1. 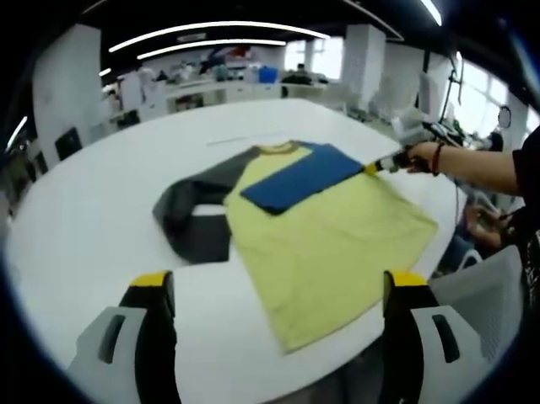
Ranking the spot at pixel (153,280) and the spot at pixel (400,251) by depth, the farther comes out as the spot at pixel (400,251).
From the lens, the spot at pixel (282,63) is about 4.96 m away.
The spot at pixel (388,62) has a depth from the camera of 2.92 m.
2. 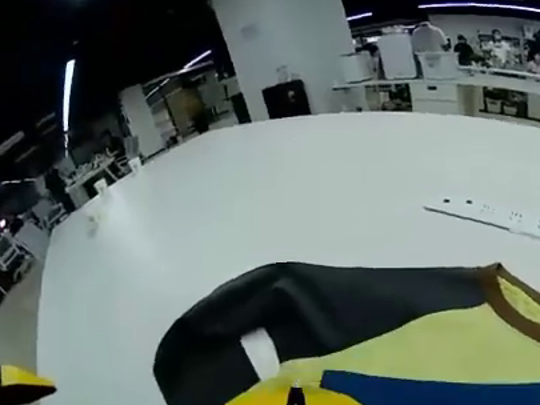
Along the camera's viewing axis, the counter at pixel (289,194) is 0.51 m out.
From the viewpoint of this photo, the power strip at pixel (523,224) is 0.25 m away.
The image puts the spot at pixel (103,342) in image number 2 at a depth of 0.30 m.
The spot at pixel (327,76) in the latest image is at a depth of 2.66 m.
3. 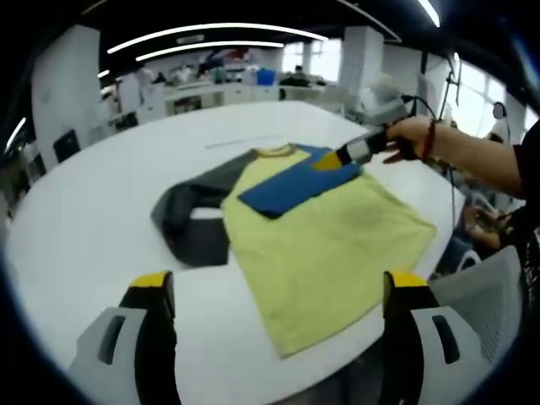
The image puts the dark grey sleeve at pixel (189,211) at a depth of 0.28 m.
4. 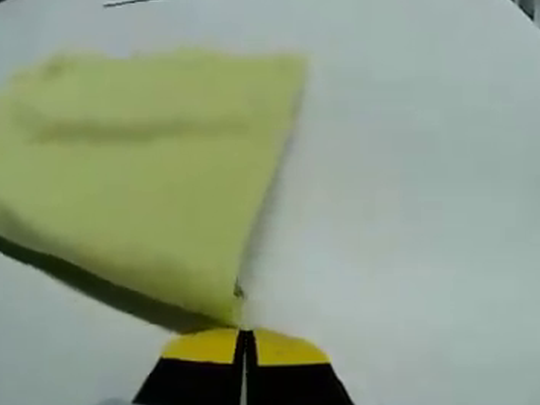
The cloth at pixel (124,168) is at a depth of 0.18 m.
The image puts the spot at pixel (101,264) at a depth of 0.14 m.
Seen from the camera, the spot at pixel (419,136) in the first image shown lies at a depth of 0.26 m.
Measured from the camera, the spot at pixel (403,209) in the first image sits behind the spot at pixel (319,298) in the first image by 0.12 m.
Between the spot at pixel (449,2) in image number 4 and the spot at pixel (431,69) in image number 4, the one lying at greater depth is the spot at pixel (449,2) in image number 4.
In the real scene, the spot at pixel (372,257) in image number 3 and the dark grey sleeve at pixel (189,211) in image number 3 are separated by 0.30 m, point to point.
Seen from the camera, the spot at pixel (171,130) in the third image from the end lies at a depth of 6.09 m.
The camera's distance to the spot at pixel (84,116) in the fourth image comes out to 0.21 m.
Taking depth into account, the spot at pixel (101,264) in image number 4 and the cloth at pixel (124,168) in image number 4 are 0.07 m apart.
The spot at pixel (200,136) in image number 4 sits 0.19 m from the camera.
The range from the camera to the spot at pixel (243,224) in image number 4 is 0.15 m.
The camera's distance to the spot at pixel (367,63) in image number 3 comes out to 2.89 m.
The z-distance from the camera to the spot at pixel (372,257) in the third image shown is 0.23 m.
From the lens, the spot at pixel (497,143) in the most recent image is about 0.18 m away.
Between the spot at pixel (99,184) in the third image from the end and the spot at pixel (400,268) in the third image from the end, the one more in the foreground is the spot at pixel (400,268) in the third image from the end.
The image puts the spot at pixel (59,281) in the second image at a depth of 0.53 m.
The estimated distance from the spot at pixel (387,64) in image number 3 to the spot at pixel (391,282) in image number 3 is 5.34 m.
